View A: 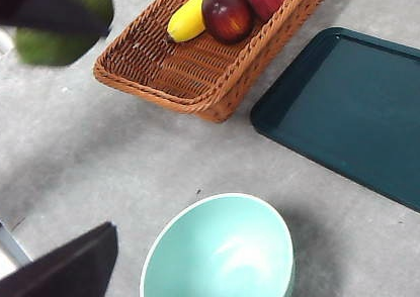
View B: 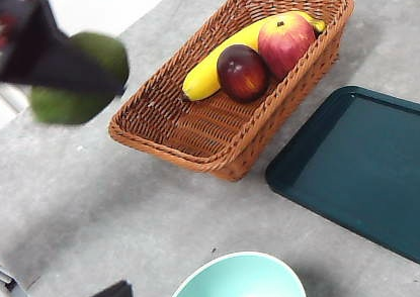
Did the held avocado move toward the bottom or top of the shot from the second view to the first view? top
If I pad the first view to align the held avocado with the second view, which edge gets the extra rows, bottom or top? top
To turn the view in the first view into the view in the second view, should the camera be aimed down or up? up
